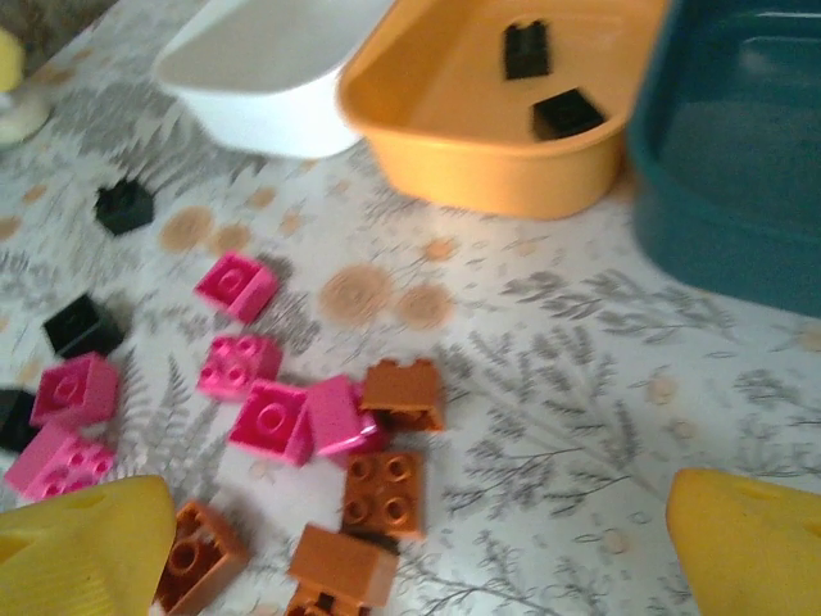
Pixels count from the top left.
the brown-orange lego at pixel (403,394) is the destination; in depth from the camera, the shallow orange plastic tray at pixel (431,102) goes closer
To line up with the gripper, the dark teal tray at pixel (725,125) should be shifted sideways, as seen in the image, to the left.
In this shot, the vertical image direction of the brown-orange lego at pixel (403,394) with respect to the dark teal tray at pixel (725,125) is down.
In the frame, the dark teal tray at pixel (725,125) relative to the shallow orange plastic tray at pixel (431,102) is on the right.
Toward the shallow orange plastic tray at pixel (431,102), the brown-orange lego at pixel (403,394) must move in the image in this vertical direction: up.
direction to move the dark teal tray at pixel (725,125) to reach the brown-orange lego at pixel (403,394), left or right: left
